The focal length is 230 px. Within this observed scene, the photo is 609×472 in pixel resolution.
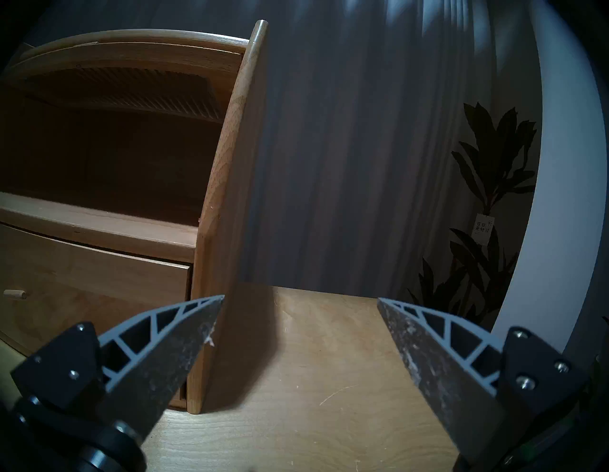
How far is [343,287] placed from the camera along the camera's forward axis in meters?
1.181

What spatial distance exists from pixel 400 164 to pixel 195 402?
1.196 meters

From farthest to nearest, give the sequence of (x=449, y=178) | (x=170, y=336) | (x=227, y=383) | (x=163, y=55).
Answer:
(x=449, y=178), (x=227, y=383), (x=163, y=55), (x=170, y=336)

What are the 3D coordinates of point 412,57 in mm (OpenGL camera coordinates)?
(568, 903, -1033)

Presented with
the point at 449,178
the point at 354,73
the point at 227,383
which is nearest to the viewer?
the point at 227,383

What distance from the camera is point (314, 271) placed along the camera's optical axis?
114.5cm

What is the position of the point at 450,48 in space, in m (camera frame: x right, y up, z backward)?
(0.830, 1.029, -1.048)

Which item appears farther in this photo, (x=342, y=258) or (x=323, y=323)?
(x=342, y=258)

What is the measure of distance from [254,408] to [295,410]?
0.044m

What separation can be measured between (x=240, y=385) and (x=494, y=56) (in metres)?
2.044

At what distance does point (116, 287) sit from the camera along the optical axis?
164mm

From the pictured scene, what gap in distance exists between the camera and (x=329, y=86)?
1.010 metres

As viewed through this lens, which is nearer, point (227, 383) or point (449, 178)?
point (227, 383)

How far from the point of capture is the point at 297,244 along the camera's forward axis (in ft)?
3.641

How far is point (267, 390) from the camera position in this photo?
0.825ft

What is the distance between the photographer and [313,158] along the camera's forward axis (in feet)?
3.449

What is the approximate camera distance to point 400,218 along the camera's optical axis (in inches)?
45.41

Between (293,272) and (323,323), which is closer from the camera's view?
(323,323)

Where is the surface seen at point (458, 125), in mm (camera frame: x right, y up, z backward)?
(845, 579, -1117)

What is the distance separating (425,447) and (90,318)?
0.350 metres

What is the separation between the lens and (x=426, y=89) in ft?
3.480

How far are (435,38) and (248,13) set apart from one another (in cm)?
99.3

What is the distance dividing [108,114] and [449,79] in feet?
4.861
